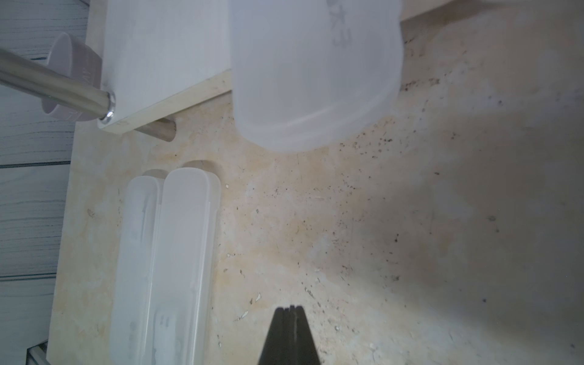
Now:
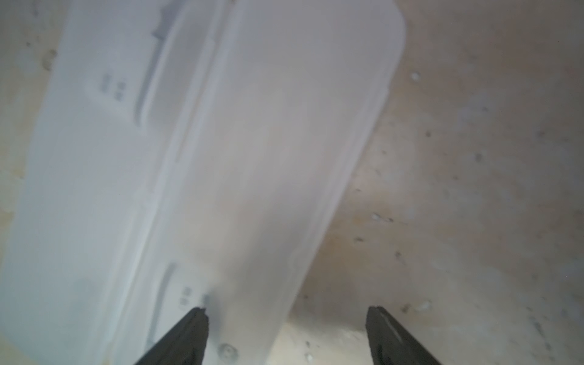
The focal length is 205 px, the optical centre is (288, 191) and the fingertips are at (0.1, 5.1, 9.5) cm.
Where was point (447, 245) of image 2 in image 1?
[257, 259]
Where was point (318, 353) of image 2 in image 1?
[222, 341]
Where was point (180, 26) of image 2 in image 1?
[148, 205]
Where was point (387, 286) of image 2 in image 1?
[241, 291]
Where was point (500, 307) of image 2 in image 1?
[289, 286]
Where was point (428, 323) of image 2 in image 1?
[262, 307]
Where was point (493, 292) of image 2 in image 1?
[284, 279]
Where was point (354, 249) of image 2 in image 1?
[224, 275]
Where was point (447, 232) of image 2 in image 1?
[255, 252]
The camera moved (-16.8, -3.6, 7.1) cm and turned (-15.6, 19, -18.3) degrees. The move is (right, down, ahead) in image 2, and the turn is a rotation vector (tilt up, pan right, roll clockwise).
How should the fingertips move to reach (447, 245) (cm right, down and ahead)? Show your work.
Match in image 1: (257, 259)
Lens distortion: small
With the camera's turn undone = (257, 259) rotated by (15.6, -19, 18.3) degrees = (172, 181)
Shift in x = 172 − 447 = -275 px
Pixels from centre = 172 − 288 = -116 px
Depth = (focal length × move right − pixels from centre × move ahead) ÷ shift = (205 × (-16.8) − (-116) × 7.1) ÷ (-275) = (-3444 − (-823.6)) ÷ (-275) = -2620.4 ÷ (-275) = 9.5 cm
Right of the camera = (x − centre x) × depth ÷ focal length = (447 − 288) × 9.5 ÷ 205 = 7.4 cm
Down from the camera = (y − centre y) × depth ÷ focal length = (245 − 191) × 9.5 ÷ 205 = 2.5 cm
From the fingertips = (right, down, depth) − fingertips = (7.4, 2.5, 9.5) − (0.1, 5.1, 9.5) = (7.3, -2.6, 0.0) cm
Between the fingers? no
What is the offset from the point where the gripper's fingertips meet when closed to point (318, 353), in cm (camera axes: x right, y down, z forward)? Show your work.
Match in image 1: (222, 341)
Lens distortion: small
With the camera's turn undone = (222, 341) rotated by (15.6, -19, 18.3) degrees = (111, 250)
Shift in x = 111 − 318 = -207 px
Pixels from centre = 111 − 288 = -177 px
Depth = (focal length × move right − pixels from centre × move ahead) ÷ shift = (205 × (-16.8) − (-177) × 7.1) ÷ (-207) = (-3444 − (-1256.7)) ÷ (-207) = -2187.3 ÷ (-207) = 10.6 cm
Right of the camera ≈ 1.5 cm
Down from the camera ≈ 7.9 cm
From the fingertips = (right, down, depth) − fingertips = (1.5, 7.9, 10.6) − (0.1, 5.1, 9.5) = (1.4, 2.8, 1.1) cm
Between the fingers? no
